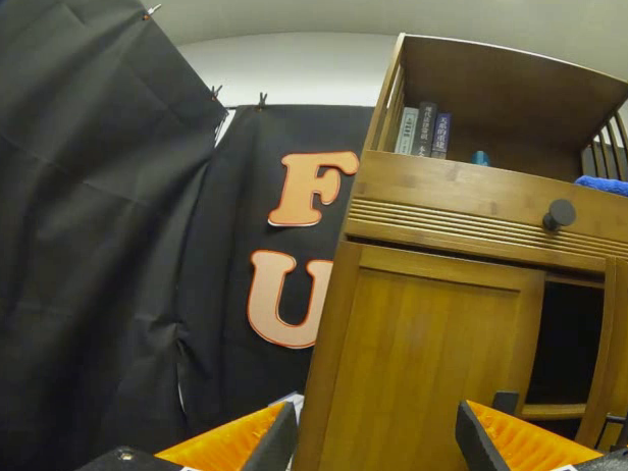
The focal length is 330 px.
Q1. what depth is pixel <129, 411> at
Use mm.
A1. About 698 millimetres

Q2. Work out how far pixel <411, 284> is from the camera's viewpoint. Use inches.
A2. About 15.1 inches

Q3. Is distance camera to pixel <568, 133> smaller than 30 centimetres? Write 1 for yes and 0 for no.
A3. 0

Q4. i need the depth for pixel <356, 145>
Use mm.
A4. About 1017 millimetres

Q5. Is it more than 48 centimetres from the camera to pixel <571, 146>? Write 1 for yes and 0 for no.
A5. 1

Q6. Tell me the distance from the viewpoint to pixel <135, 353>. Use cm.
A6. About 79.4 centimetres

